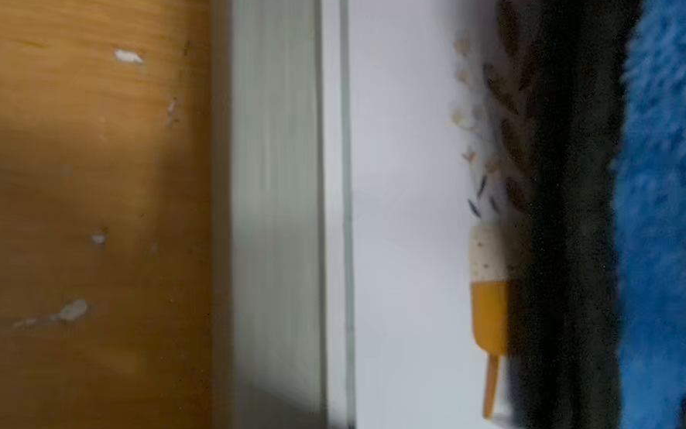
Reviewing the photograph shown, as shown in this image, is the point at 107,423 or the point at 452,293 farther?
the point at 452,293

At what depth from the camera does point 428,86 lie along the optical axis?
11.8 cm

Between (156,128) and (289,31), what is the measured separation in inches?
1.23

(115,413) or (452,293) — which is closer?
(115,413)

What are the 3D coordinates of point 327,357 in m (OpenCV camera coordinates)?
(-0.003, 0.024, 0.095)

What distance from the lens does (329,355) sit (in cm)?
9.5

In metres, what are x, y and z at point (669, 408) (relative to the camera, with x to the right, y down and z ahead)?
(0.062, 0.035, 0.114)

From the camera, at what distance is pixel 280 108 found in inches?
3.66

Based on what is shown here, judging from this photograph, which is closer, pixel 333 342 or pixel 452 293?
pixel 333 342

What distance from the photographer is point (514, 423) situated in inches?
4.89

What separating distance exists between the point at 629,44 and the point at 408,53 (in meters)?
0.040

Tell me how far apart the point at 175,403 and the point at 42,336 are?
0.028 metres

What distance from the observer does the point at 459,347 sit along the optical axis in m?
0.119

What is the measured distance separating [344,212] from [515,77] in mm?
54

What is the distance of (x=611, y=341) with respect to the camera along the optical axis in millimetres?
111

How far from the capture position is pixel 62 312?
0.090 metres

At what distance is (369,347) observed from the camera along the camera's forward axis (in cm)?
11.0

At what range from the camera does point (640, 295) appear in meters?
0.110

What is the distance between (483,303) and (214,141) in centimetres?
6.8

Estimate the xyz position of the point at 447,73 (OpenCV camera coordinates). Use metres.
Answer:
(0.022, -0.030, 0.119)

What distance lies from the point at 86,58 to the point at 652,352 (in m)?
0.121
